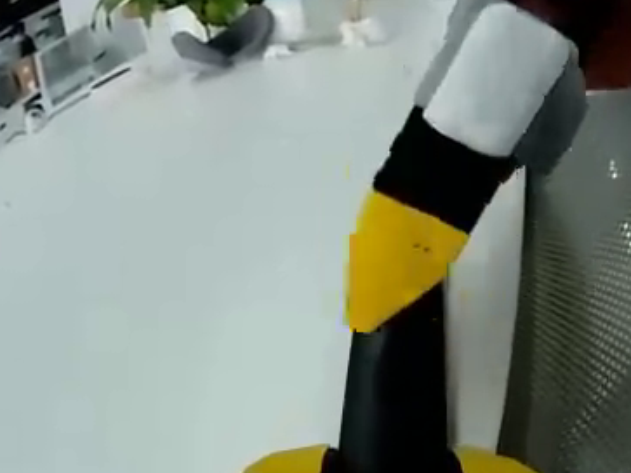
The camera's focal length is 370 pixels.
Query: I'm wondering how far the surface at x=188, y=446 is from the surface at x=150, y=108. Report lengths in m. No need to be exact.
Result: roughly 0.47 meters
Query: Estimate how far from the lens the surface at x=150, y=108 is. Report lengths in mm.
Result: It's roughly 469 millimeters from the lens.
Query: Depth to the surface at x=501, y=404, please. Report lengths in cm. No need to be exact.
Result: It's 12 centimeters away.
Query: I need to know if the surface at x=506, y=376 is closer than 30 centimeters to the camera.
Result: Yes
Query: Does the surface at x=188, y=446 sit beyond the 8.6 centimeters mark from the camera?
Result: Yes
